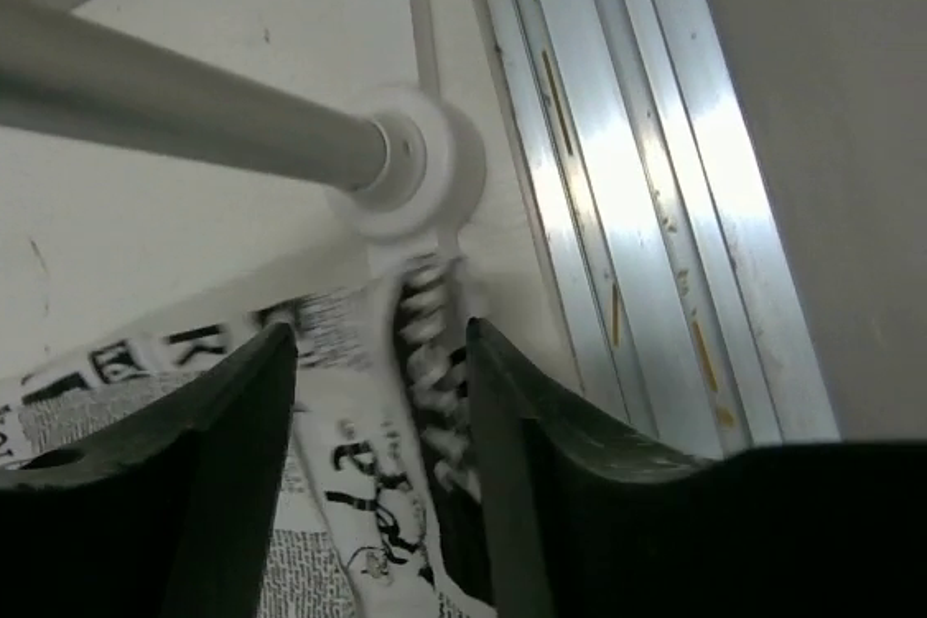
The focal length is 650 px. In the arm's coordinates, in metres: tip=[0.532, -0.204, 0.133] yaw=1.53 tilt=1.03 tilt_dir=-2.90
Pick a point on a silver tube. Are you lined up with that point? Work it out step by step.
Silver tube: pixel (119, 98)
Where the gripper would land if lowered vertically: (463, 327)
Gap right in the image ~ -0.031 m
Gap up in the image ~ 0.046 m
Image right, in the arm's axes = (cos(yaw), sin(yaw)) = (cos(1.53), sin(1.53)) = (0.041, 0.999)
Image up, in the arm's axes = (-sin(yaw), cos(yaw)) = (-0.999, 0.041)
Move = gap right * image right + gap up * image up = -0.031 * (0.041, 0.999) + 0.046 * (-0.999, 0.041) = (-0.047, -0.029) m
New position = tip + move = (0.532, -0.204) + (-0.047, -0.029) = (0.485, -0.233) m
Distance to move = sqrt((-0.047)**2 + (-0.029)**2) = 0.055 m
Lined up (within 0.02 m)? 0.055 >= 0.02, so no
